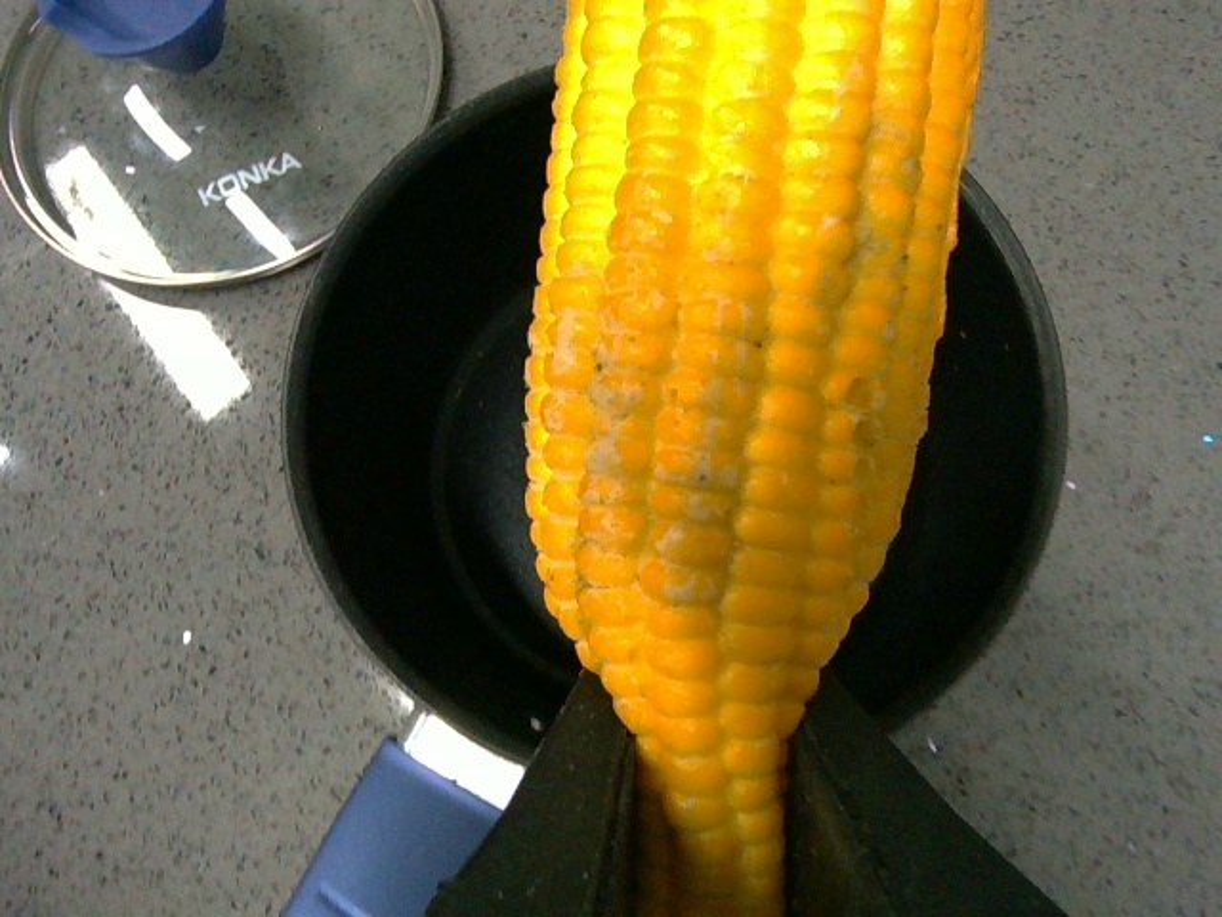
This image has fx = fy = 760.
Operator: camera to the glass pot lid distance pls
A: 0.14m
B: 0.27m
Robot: B
